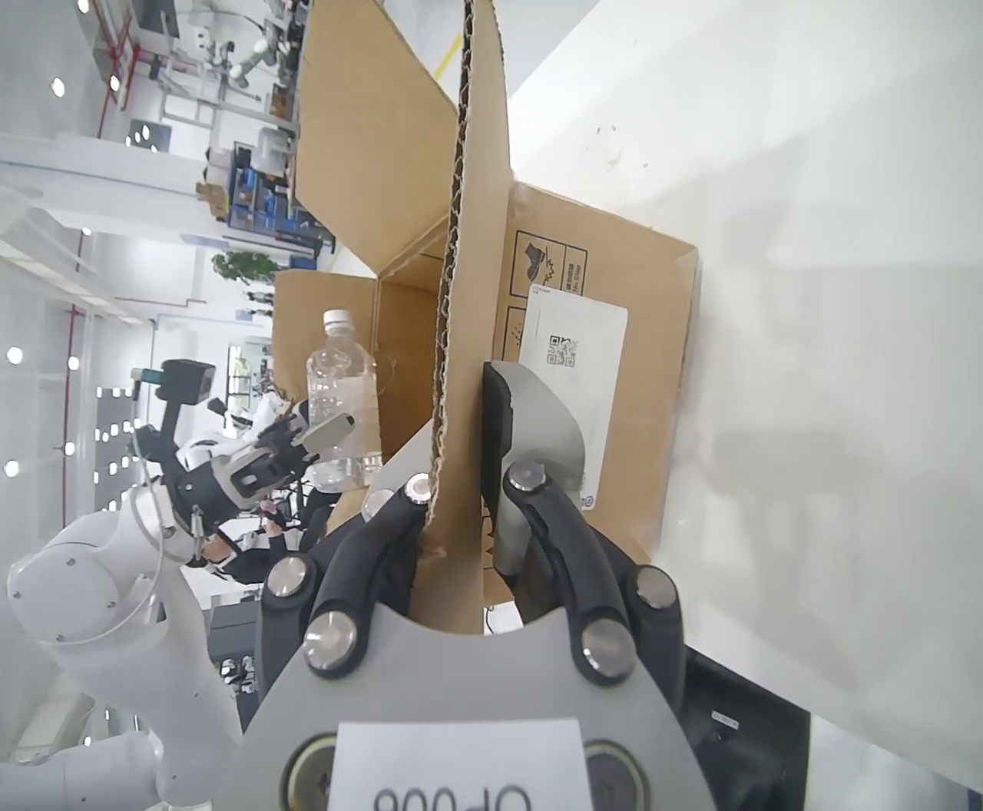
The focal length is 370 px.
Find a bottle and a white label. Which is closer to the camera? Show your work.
Bottle: pixel (339, 370), depth ~ 35.0 cm
White label: pixel (517, 764), depth ~ 4.5 cm
Comparison: 4.5 < 35.0
Closer to the camera: white label
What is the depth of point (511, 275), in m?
0.169
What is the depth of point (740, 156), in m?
0.229
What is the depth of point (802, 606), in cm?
17.2
